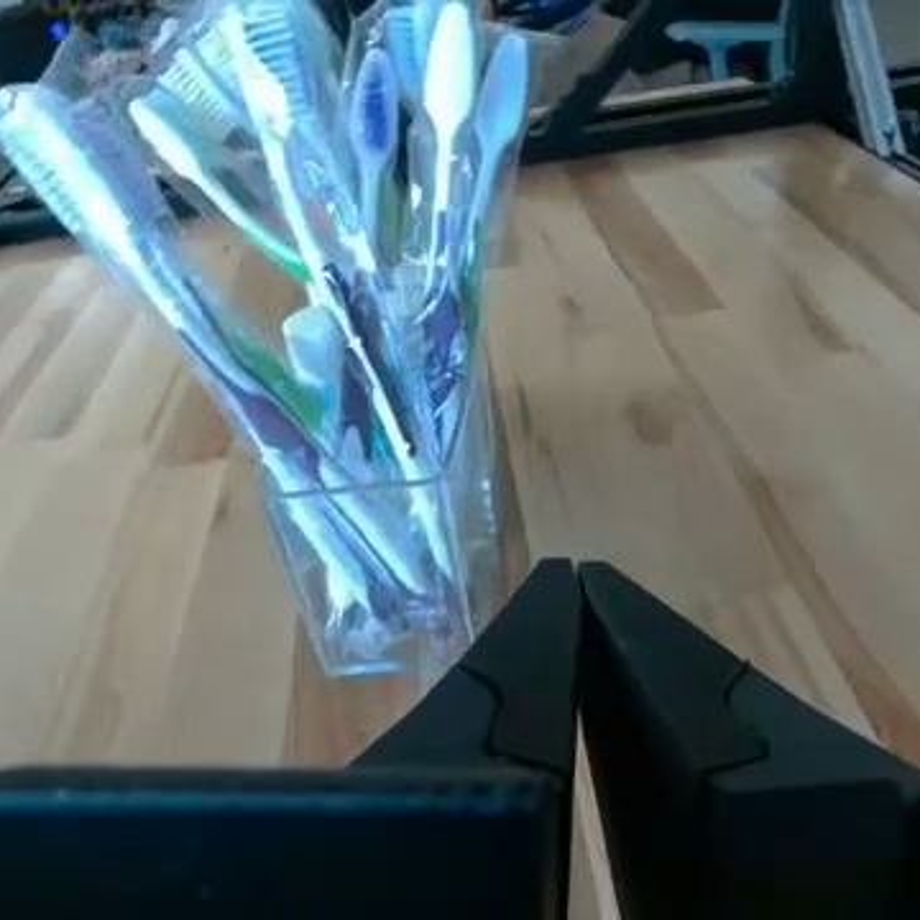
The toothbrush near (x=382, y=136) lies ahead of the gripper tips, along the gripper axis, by 131 millimetres.
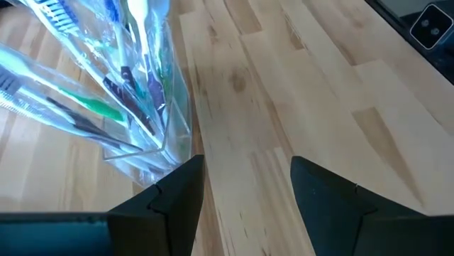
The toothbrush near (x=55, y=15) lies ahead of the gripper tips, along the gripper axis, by 47 millimetres.
